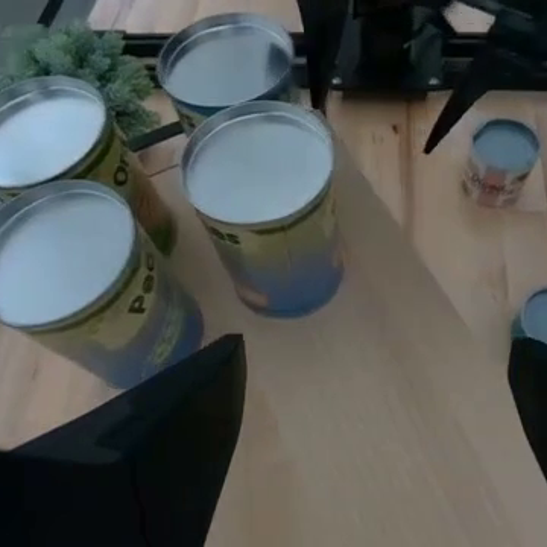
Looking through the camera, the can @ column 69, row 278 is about 189 mm away.
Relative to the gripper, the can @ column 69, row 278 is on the left.
